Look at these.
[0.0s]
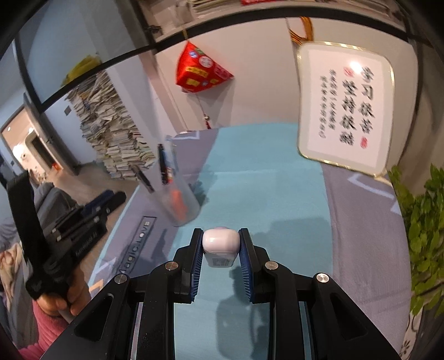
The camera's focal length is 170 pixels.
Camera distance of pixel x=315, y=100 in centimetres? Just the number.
25.2
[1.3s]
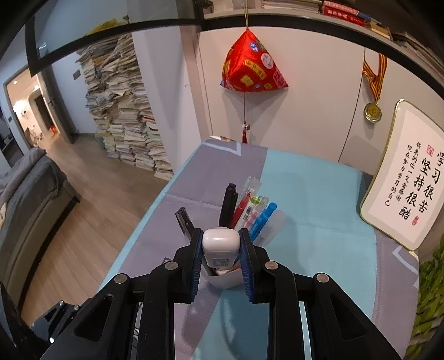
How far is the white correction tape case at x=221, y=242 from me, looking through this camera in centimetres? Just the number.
10.5
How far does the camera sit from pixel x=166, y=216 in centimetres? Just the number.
29.5
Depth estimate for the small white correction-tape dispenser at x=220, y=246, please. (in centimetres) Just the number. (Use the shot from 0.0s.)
10.2
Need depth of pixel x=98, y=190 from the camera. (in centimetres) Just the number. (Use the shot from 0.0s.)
156.8
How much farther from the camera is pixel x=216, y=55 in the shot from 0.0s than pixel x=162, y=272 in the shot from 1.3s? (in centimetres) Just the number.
39.8
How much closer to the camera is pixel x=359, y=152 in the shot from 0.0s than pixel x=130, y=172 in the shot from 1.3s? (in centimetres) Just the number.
99.3
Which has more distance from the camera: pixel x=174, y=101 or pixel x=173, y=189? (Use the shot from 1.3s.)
pixel x=174, y=101
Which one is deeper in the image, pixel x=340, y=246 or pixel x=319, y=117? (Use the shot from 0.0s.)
pixel x=319, y=117
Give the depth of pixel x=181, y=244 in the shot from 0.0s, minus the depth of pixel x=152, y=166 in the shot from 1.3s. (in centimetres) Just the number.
-88.1
